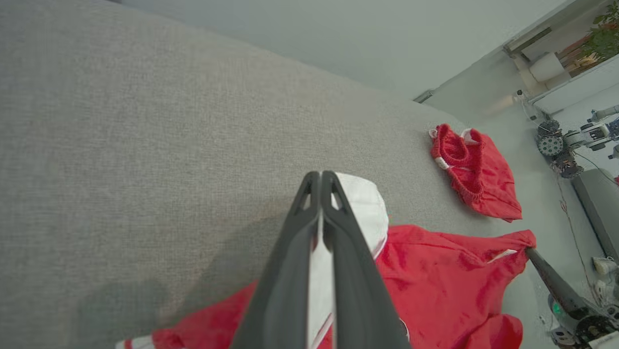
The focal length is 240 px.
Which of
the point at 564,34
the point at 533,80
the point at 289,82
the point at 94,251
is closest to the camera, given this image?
the point at 94,251

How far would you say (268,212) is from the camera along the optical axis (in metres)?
0.201

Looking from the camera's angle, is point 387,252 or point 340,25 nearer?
point 387,252

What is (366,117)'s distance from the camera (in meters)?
0.331

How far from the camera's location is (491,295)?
296 millimetres

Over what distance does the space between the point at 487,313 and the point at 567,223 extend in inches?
97.58

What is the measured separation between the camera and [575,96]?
2.324 meters

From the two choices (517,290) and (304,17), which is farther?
(304,17)

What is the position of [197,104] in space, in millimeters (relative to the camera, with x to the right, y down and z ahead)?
(-96, -60, 205)

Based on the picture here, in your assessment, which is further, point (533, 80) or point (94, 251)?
point (533, 80)

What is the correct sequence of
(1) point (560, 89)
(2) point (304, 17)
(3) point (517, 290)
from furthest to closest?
(1) point (560, 89)
(2) point (304, 17)
(3) point (517, 290)

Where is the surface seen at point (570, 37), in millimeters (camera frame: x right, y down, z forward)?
(3273, -1714, 2714)

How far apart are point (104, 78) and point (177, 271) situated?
0.151m

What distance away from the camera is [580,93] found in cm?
227.8

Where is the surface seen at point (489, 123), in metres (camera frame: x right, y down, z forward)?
(1.423, -0.406, 1.851)

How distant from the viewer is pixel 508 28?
1.869 feet

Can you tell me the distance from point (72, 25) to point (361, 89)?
1.052 ft

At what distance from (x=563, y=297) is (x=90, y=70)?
0.543 metres

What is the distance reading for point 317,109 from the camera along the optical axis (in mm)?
283

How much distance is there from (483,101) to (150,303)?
251.1cm

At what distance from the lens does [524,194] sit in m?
1.613

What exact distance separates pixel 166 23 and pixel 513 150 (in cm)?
239.4

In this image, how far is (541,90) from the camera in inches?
123.02
